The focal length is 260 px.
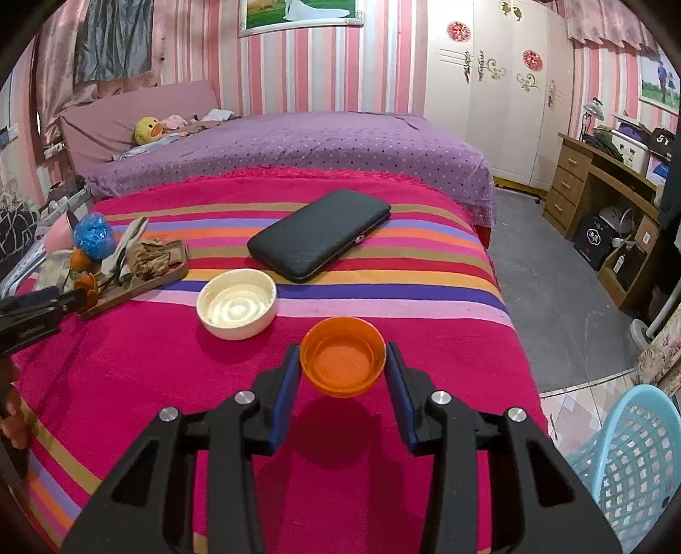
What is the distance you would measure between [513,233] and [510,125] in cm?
120.8

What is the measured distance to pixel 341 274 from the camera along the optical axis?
22.3cm

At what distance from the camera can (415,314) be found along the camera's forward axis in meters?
0.187

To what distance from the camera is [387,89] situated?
7.018ft

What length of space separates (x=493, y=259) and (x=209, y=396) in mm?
1309

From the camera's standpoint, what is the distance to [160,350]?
15.7 centimetres

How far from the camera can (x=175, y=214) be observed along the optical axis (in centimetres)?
31.4

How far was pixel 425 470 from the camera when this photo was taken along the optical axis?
10.4cm

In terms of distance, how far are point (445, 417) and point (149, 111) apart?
97.34 inches

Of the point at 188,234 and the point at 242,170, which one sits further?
the point at 242,170

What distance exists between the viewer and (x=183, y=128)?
158.1cm

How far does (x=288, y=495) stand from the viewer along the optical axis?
9.5 cm

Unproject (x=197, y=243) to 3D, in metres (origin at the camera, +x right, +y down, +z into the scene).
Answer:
(-0.163, -0.042, 0.264)

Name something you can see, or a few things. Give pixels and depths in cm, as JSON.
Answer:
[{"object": "orange lid", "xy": [343, 362], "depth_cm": 12.0}]

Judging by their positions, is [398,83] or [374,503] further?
[398,83]

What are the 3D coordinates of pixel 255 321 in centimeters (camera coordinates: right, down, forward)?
(-5.6, 2.7, 16.2)

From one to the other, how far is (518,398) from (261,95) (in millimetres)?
3127
